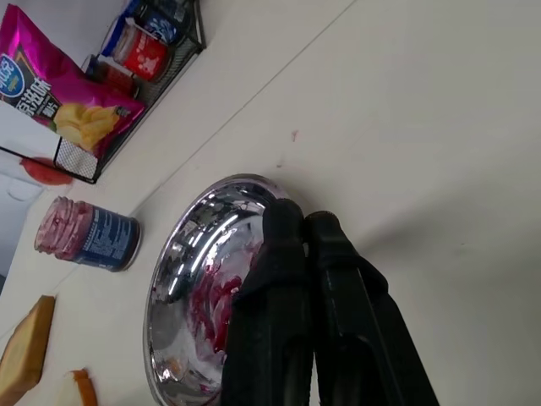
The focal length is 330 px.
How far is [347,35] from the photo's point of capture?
0.229 m

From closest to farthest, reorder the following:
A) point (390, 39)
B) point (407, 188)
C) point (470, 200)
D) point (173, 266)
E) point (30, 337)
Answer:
point (470, 200) < point (407, 188) < point (390, 39) < point (173, 266) < point (30, 337)

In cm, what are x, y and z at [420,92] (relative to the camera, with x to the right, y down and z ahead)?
(7.9, -5.7, 17.0)

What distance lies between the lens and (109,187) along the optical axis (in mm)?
481

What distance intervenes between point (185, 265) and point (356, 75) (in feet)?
0.578

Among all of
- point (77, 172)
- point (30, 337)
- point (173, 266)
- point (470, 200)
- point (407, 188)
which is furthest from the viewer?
point (77, 172)

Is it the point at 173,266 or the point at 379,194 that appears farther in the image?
the point at 173,266

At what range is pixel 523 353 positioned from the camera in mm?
106

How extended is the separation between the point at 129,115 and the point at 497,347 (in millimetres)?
505

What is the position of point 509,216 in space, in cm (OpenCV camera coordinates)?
(9.1, 0.5, 12.3)

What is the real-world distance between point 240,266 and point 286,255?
0.145 meters

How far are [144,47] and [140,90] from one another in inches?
3.51

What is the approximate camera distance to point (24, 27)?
1.349ft

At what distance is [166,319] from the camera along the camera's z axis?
0.767 feet

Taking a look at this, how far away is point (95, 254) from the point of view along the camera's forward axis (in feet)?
1.030

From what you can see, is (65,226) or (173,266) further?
(65,226)

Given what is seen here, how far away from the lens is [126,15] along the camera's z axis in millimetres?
441

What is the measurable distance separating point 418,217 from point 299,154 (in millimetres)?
93

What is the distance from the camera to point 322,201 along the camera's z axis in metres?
0.188

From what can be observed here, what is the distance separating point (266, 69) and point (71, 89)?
0.306 m

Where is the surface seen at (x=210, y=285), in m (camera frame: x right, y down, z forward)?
(-0.038, 0.057, 0.228)

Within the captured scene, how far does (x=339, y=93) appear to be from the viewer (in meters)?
0.213
